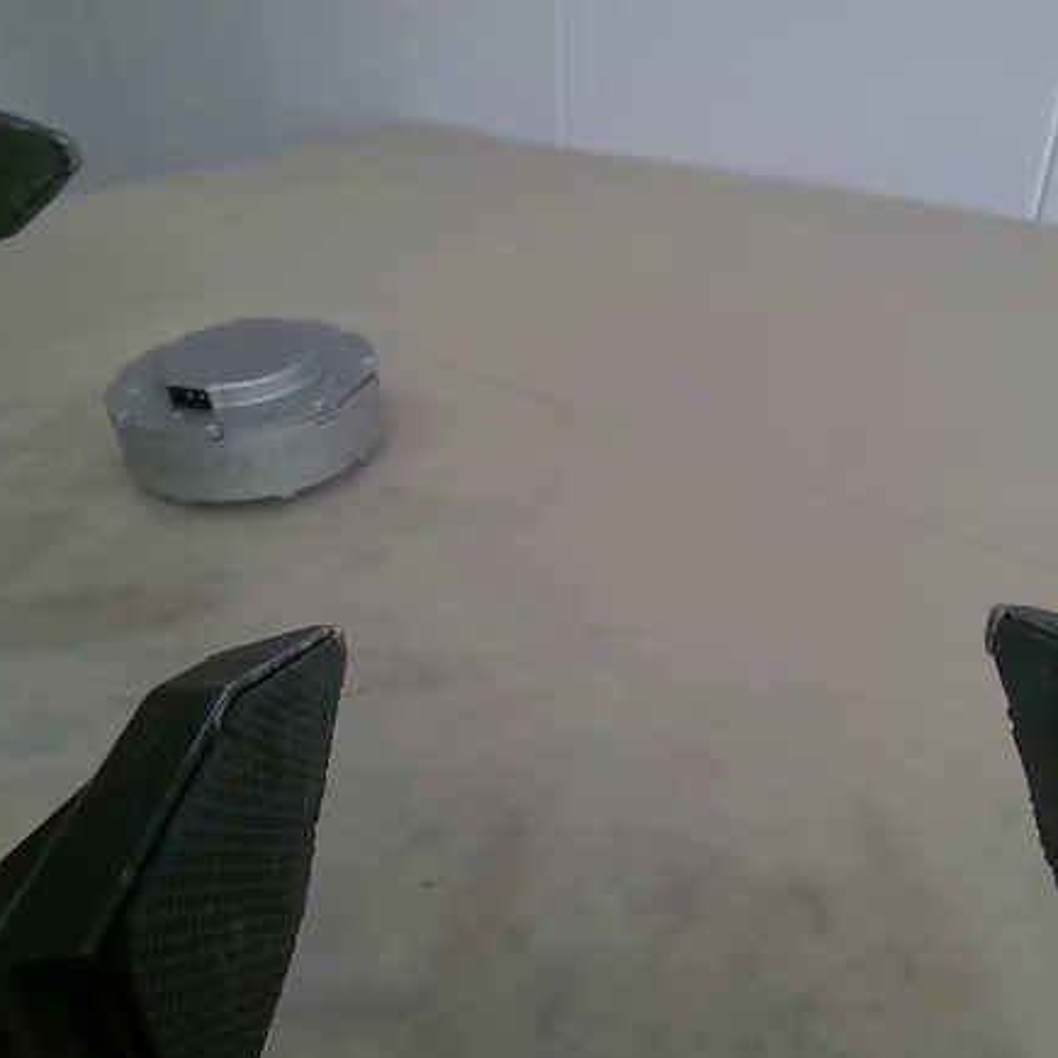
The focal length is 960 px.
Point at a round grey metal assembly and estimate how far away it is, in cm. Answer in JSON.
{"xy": [239, 412], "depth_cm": 30.5}
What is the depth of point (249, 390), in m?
0.306
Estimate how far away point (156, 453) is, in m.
0.302
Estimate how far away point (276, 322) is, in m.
0.345
